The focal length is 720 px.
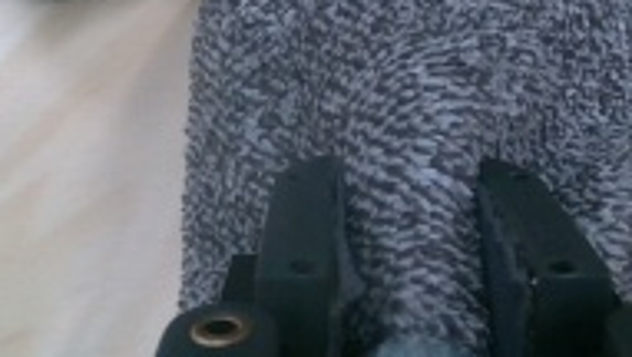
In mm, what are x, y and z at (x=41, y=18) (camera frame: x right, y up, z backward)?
(-77, 45, -202)

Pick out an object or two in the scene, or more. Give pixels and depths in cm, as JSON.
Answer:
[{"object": "cloth", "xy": [454, 57], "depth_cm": 9.0}]

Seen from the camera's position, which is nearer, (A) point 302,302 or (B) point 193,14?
(A) point 302,302

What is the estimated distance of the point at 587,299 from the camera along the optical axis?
0.218ft

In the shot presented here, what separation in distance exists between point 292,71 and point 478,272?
0.131 ft

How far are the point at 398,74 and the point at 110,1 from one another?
13.6 cm

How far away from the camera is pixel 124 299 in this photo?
0.165 metres

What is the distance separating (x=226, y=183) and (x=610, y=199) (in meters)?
0.052

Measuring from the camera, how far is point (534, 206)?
7.7 centimetres

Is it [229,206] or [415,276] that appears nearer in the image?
[415,276]

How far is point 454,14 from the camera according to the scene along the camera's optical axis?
0.093 meters

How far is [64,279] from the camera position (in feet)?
0.549

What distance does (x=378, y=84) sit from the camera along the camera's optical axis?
93 mm

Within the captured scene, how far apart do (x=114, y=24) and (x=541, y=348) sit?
0.164 m

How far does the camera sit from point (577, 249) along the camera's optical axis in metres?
0.070

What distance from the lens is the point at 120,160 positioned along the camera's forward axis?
180 millimetres

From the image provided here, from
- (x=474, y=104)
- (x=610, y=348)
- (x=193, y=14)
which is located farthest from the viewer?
(x=193, y=14)

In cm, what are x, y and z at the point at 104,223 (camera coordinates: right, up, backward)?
(-5.1, -1.1, -17.3)
